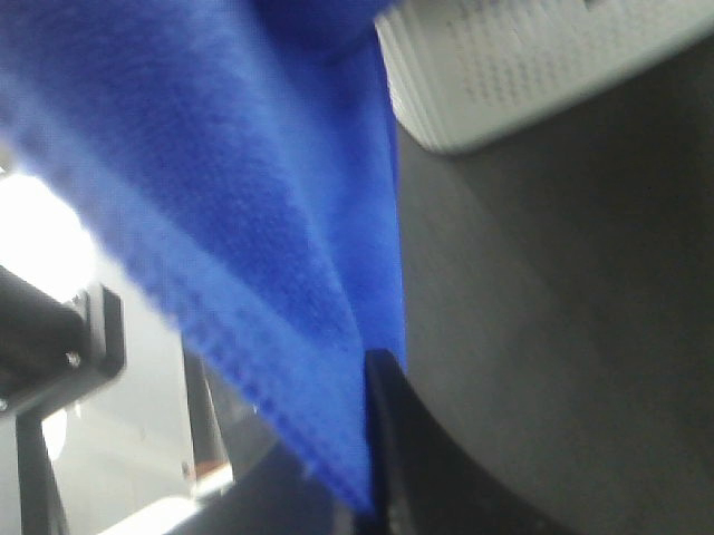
distance camera to the point at (x=337, y=377) (centimeters):
10.1
distance from camera to the point at (x=541, y=446) (centimeters):
28.9
the point at (x=530, y=194)-the point at (x=556, y=470) closer to camera:
point at (x=556, y=470)
deeper of the point at (x=605, y=346) and the point at (x=537, y=192):
point at (x=537, y=192)
